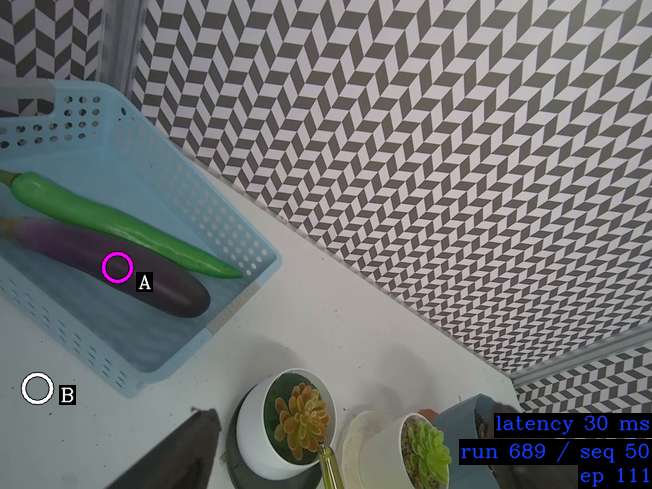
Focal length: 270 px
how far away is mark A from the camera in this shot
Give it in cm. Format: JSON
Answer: {"result_cm": 28.9}
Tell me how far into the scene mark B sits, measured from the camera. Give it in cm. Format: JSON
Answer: {"result_cm": 23.5}
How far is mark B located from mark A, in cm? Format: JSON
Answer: {"result_cm": 11.3}
